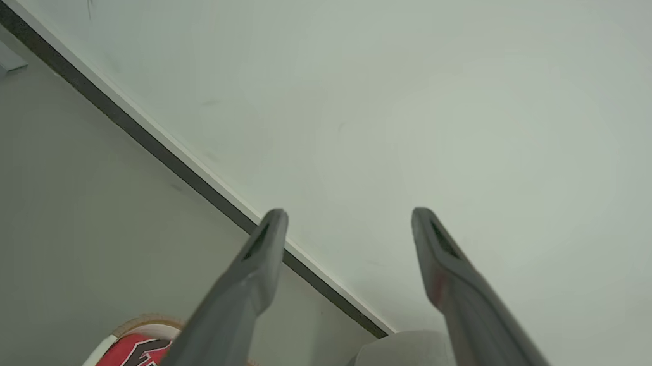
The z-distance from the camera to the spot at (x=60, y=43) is 0.599 m.
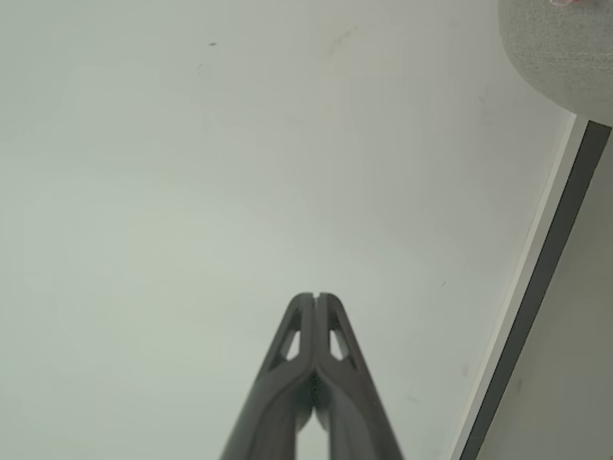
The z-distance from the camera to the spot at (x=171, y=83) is 0.582 m.
